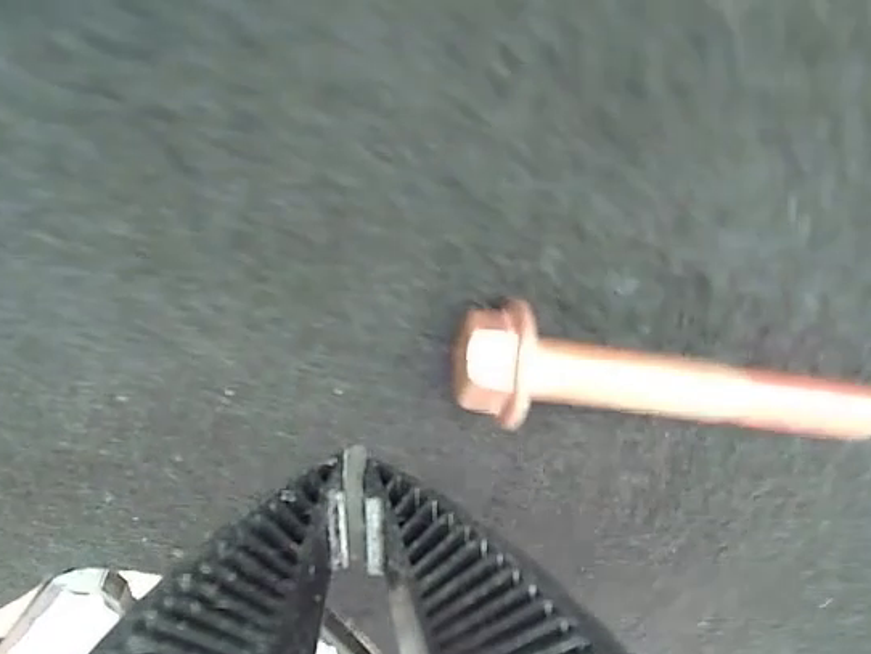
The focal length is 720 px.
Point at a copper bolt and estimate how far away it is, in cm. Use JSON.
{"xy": [666, 376], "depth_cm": 13.1}
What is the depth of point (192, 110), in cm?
11.7
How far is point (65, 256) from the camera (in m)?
0.134
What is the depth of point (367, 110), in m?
0.114
